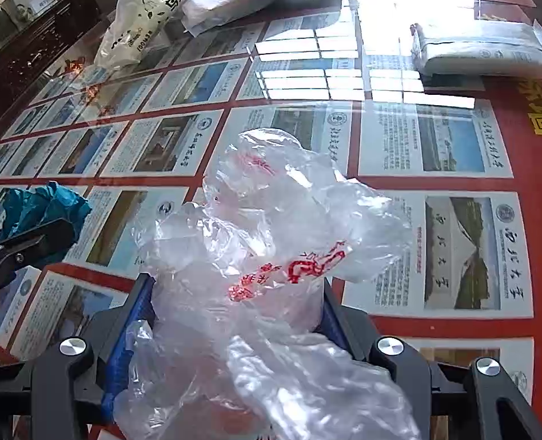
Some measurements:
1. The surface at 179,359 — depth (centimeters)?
8.3 cm.
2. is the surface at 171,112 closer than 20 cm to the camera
No.
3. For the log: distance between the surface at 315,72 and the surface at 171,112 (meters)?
0.132 m.
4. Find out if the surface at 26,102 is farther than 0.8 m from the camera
No.
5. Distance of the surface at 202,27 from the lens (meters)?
0.359 m.
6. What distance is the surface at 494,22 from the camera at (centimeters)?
22.0 cm.
